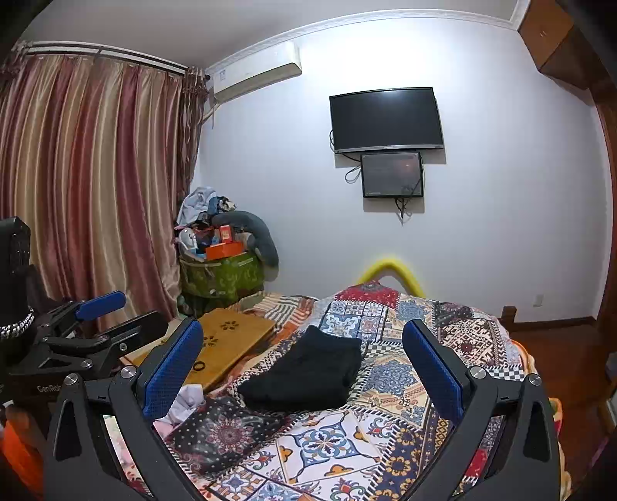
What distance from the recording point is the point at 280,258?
1.883 meters

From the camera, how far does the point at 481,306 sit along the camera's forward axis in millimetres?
1307

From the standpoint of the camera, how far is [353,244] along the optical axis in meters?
1.621

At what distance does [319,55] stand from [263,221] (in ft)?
4.742

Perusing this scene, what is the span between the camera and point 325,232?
1.689m

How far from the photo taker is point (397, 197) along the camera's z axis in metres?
1.422

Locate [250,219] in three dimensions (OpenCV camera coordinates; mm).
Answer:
(-369, -264, 1714)

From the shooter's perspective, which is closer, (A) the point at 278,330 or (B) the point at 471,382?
(B) the point at 471,382

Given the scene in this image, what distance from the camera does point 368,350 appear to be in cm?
67.3

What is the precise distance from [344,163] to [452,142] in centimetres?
76.4

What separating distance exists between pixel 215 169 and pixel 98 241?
121.6 cm

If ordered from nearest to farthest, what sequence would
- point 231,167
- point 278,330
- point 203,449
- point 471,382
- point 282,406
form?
point 471,382 < point 203,449 < point 282,406 < point 278,330 < point 231,167

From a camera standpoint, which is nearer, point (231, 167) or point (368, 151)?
point (368, 151)

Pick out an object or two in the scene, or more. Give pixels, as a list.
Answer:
- curtain (84, 185)

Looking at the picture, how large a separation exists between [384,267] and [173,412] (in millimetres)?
1448

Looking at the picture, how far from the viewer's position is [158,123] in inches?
59.58

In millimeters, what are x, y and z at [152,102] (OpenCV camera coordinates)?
(-1240, -1285, 1402)

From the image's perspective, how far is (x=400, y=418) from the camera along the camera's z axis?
33.3 cm
